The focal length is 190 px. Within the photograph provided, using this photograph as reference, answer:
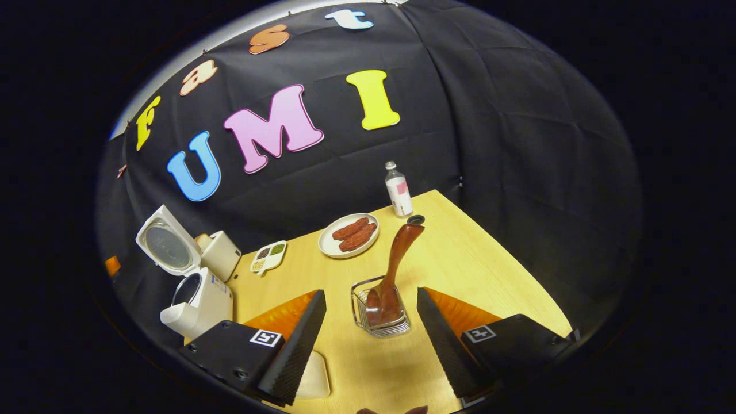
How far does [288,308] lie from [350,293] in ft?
0.924

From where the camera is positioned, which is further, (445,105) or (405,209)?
(445,105)

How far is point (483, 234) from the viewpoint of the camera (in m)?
0.384

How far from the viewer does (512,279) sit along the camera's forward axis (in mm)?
249

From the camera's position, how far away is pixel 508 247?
657mm

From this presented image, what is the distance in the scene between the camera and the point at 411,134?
0.689 m

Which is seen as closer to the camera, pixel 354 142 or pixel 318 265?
pixel 318 265

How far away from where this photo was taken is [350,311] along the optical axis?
320mm

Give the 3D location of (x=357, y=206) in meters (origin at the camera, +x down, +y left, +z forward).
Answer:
(-0.025, 0.052, 0.780)

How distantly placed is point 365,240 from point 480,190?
59.6 cm

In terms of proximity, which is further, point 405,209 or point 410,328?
point 405,209

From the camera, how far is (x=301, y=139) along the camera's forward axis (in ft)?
1.996

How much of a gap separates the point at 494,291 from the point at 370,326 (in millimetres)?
232

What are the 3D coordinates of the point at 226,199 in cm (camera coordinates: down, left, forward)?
(-5.8, 63.3, 62.4)

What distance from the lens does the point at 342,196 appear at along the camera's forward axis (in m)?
0.748

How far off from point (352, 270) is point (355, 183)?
421 mm

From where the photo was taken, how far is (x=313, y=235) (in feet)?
2.133

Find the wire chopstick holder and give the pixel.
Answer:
(375, 330)
